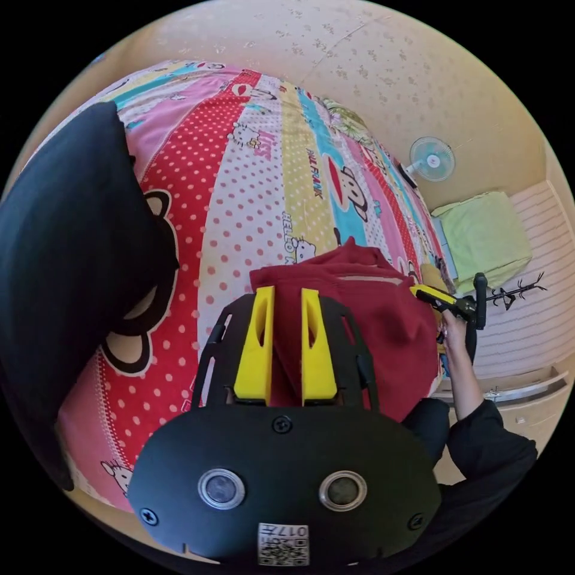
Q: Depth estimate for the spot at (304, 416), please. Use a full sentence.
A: The z-distance from the camera to the spot at (304, 416) is 4.9 centimeters.
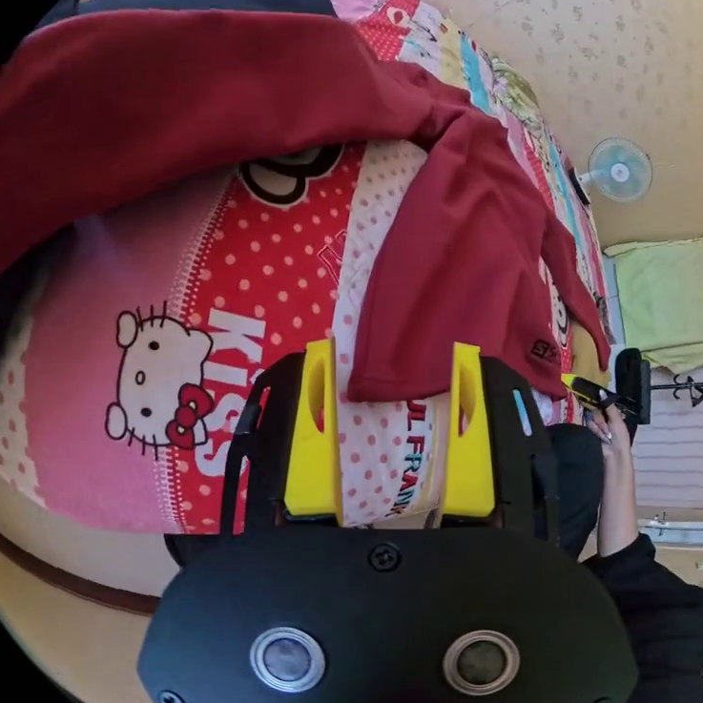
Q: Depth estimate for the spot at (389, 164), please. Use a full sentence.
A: The z-distance from the camera to the spot at (389, 164) is 27.4 centimeters.
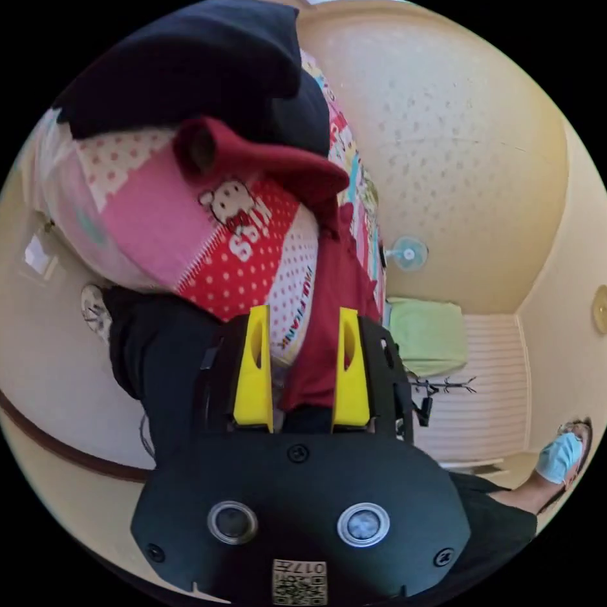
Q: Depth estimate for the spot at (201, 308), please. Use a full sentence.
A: The z-distance from the camera to the spot at (201, 308) is 22.3 centimeters.
